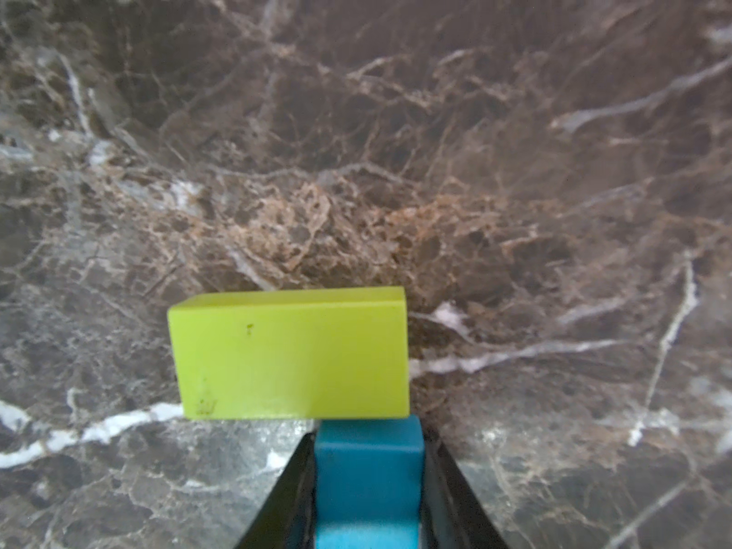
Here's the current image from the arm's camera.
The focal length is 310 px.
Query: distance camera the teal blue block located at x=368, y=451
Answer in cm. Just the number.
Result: 7.7
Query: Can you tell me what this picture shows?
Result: A lime-green block and a blue block held between dark gripper fingers are seen close together over a dark brown marble surface with white veins.
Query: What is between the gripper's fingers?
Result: A blue block
